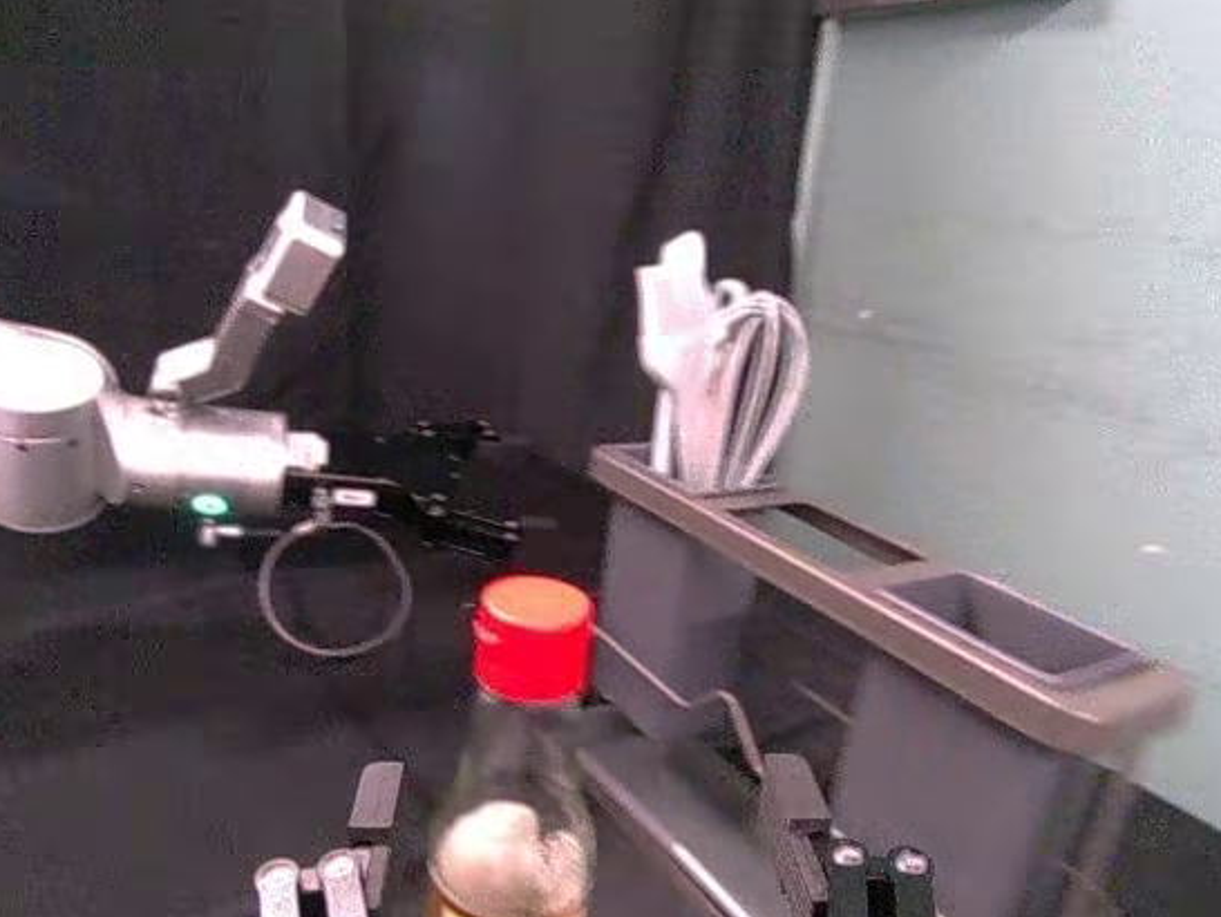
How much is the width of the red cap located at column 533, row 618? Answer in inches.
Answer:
1.1
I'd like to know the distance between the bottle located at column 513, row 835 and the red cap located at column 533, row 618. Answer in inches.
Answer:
2.1
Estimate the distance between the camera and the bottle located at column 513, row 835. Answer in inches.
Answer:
8.5
